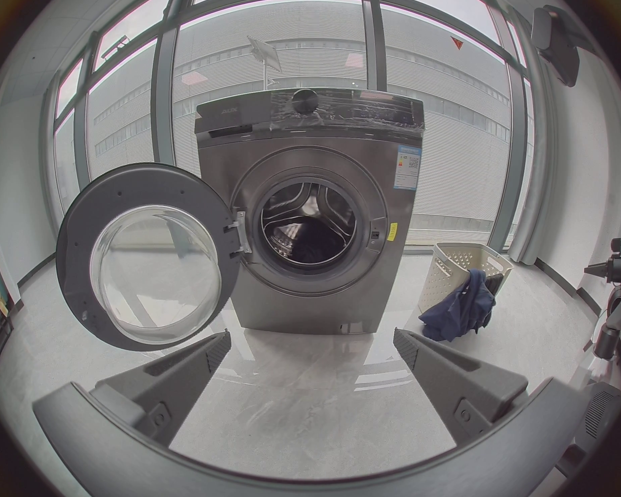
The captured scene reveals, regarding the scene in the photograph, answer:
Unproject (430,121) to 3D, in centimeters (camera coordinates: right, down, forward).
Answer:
(85.5, -89.4, 90.8)

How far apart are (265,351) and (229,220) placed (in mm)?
524

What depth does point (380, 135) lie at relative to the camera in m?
0.346

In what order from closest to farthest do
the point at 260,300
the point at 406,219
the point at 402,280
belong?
the point at 406,219 → the point at 260,300 → the point at 402,280

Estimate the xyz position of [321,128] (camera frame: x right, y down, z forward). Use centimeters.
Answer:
(2.7, -27.2, 34.6)

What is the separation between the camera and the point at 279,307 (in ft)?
2.024

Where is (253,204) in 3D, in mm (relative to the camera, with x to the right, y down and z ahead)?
(-153, -120, 449)

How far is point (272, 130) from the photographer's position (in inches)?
13.81

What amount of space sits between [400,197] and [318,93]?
325mm

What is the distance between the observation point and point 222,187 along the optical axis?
0.424 metres

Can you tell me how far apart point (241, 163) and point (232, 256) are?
247 mm

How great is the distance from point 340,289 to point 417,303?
1.863 ft

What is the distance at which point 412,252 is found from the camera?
130.4 cm

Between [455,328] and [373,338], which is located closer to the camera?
[455,328]

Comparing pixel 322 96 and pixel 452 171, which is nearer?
pixel 322 96

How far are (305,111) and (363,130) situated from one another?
138 millimetres

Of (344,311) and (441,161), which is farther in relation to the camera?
(441,161)

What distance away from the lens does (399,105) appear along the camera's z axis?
1.011 ft

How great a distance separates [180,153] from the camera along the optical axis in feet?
3.350

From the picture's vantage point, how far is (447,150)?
992mm

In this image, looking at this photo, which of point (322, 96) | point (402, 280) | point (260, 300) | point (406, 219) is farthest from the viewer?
point (402, 280)

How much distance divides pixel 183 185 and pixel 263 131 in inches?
8.61

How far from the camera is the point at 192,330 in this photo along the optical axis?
331mm
